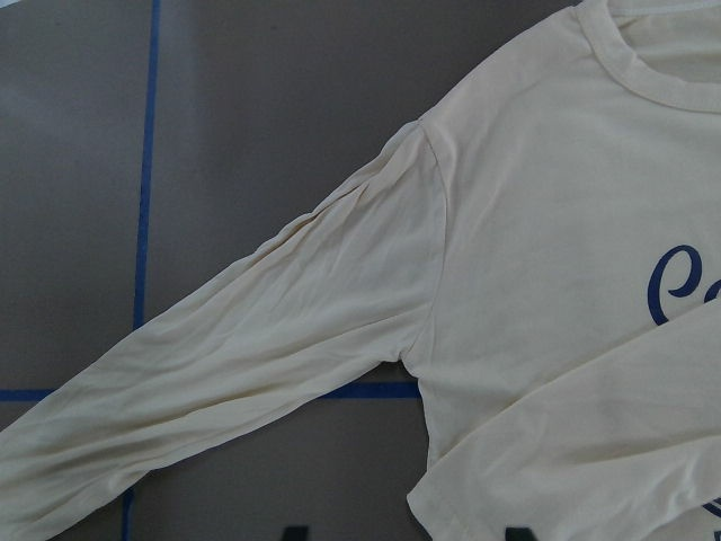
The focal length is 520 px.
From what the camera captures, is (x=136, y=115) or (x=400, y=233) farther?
(x=136, y=115)

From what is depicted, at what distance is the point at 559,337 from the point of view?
11.83 inches

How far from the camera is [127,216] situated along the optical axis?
43.4 centimetres

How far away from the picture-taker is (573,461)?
0.937ft

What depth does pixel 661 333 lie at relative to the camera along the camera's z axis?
0.282 m

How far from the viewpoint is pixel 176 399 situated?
38.0cm

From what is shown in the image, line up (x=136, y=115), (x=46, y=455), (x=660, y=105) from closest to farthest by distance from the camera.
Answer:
(x=660, y=105) → (x=46, y=455) → (x=136, y=115)

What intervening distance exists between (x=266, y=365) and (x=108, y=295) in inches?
6.36

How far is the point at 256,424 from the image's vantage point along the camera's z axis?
1.173ft

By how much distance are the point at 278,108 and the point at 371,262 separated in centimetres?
14.7

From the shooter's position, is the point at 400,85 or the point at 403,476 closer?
the point at 403,476

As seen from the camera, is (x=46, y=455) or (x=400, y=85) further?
(x=46, y=455)

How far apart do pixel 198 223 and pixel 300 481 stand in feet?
0.677

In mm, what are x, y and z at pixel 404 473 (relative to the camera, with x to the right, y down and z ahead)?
(26, 125, 319)

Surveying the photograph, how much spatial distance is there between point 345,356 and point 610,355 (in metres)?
0.159

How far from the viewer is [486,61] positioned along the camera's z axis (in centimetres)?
34.8

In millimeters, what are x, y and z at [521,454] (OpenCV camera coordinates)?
(90, 106, 296)

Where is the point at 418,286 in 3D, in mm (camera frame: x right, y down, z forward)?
(37, 12, 337)

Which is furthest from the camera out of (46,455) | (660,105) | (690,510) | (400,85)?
(46,455)

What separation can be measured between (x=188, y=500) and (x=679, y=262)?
351 mm

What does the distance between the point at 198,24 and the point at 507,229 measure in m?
0.320

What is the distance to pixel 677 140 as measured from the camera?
300 mm

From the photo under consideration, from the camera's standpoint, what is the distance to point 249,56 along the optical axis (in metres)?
0.420
